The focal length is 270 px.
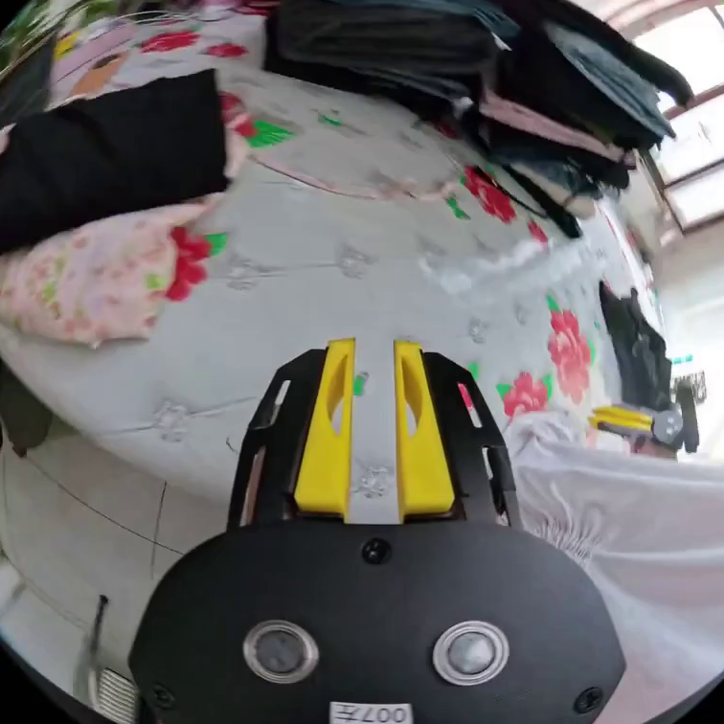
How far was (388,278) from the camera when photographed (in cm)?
37.6

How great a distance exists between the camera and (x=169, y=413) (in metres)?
0.24

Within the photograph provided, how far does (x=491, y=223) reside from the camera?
0.51 meters

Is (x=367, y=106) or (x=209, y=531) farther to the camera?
(x=367, y=106)

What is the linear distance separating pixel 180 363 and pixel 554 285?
0.79m

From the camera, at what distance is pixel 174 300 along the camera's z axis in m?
0.26

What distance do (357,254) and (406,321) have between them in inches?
4.64

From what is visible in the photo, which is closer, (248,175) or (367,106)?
(248,175)

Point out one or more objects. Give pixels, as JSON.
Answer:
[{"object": "pink flowery pillow", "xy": [78, 277]}, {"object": "folded black cloth", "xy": [97, 158]}]

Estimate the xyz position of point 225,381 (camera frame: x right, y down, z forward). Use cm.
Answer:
(-14.7, 2.3, 27.1)

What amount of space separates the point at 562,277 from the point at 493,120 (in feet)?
1.54

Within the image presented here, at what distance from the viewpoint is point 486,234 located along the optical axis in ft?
1.61

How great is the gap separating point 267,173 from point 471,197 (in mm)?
431

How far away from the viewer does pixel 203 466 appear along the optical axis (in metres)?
0.25

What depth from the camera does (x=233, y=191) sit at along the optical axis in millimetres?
300

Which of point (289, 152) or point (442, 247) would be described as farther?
point (442, 247)

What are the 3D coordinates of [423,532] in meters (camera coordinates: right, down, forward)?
(0.013, 0.037, 0.051)

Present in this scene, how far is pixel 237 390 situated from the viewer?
27.5 cm
